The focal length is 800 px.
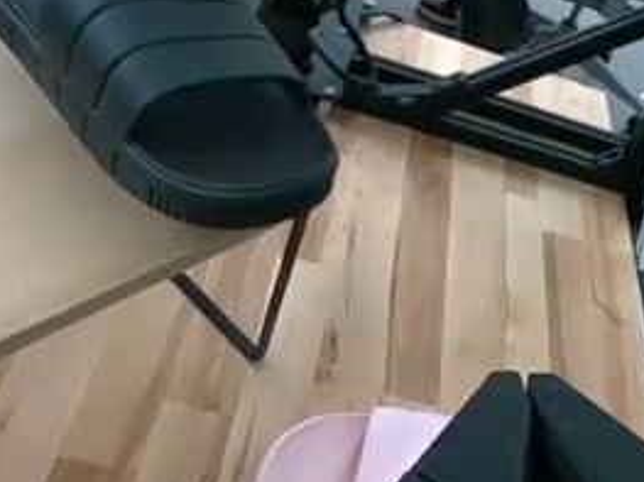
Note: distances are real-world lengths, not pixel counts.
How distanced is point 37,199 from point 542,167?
1.687 ft

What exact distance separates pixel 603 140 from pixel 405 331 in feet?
1.172

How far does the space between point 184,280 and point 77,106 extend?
0.225m

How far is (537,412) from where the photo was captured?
3.46 inches

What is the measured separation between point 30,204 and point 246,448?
19.5 centimetres

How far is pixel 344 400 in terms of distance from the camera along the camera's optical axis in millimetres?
534

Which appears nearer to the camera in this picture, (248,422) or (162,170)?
(162,170)

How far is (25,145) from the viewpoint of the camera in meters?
0.421

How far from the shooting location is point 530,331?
614mm

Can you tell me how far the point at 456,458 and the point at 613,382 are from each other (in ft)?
1.873

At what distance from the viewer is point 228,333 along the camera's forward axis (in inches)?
21.60

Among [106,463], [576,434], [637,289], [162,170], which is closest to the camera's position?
[576,434]

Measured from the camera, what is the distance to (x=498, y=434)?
0.264 feet

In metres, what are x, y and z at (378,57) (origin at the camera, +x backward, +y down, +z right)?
(-0.785, -0.179, 0.058)

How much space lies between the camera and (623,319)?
2.126ft

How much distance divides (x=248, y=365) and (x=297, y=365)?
33 millimetres

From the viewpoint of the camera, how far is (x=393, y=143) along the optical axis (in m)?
0.742

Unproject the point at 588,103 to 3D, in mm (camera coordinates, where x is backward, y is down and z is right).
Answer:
(-858, -154, 299)

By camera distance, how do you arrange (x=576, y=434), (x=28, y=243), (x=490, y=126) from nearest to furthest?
(x=576, y=434)
(x=28, y=243)
(x=490, y=126)

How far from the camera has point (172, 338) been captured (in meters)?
0.540

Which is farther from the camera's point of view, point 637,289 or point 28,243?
point 637,289

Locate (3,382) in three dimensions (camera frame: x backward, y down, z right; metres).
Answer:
(-0.494, 0.083, -0.180)

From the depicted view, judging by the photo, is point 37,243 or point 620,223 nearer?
point 37,243
